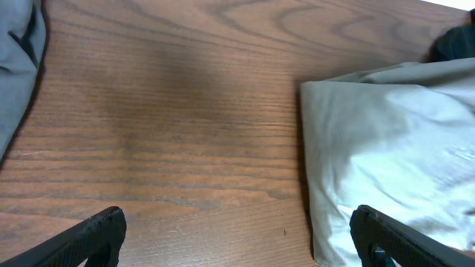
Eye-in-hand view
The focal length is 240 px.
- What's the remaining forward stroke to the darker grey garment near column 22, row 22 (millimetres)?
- About 170 millimetres, forward only.
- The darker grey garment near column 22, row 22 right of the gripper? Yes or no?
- No
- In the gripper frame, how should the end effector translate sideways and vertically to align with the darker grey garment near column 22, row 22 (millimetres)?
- It's 199 millimetres to the left and 67 millimetres up.
